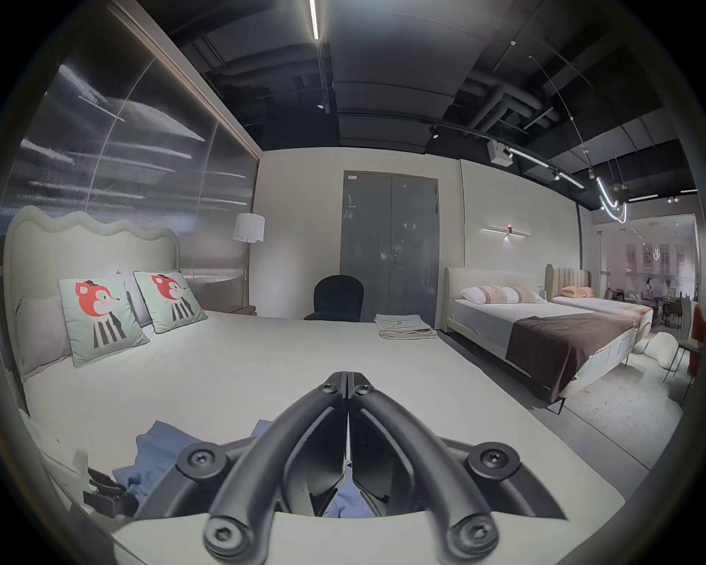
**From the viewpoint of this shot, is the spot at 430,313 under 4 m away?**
Yep

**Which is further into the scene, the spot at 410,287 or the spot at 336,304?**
spot at 410,287

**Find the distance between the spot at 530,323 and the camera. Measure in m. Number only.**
1.25

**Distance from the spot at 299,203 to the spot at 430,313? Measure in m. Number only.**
2.51

